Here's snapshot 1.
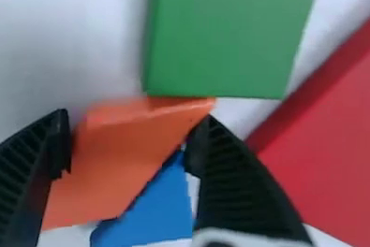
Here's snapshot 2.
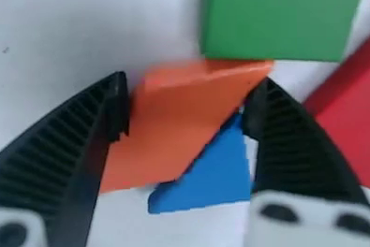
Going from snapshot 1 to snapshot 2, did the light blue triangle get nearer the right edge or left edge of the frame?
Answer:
Right edge.
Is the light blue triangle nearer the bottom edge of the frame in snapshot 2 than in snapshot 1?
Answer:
No.
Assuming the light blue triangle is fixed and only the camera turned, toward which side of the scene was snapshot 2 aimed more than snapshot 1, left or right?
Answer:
Left.
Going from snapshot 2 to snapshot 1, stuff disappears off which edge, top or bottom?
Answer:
Bottom.
